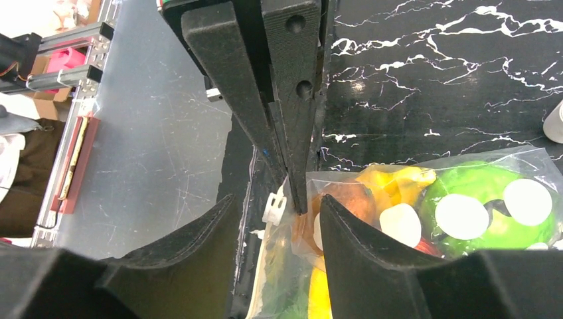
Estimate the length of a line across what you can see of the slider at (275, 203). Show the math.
True size ≈ 1.9 cm
Opposite edges: (270, 222), (281, 187)
Size in pixels = sqrt((281 - 270)^2 + (222 - 187)^2) = 37 px
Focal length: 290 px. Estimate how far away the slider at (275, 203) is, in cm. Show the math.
Distance from the camera = focal length * true size / size in pixels = 290 * 1.9 / 37 = 14.9 cm
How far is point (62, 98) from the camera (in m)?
1.626
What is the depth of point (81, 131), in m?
0.565
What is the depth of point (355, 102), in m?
0.376
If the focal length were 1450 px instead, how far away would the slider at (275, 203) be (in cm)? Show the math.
Distance from the camera = focal length * true size / size in pixels = 1450 * 1.9 / 37 = 74.5 cm
